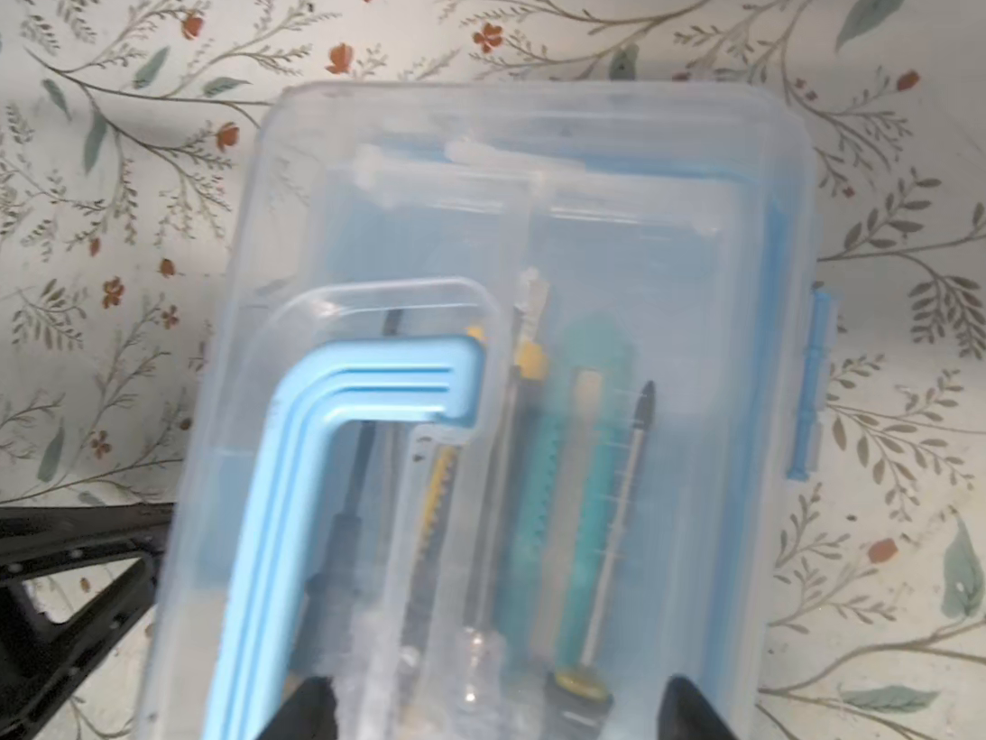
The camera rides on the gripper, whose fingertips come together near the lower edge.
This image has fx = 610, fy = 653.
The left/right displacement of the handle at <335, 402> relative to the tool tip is 3.6 centimetres left.
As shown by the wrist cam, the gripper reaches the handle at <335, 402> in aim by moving up.
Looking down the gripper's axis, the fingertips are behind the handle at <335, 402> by 6.2 centimetres.
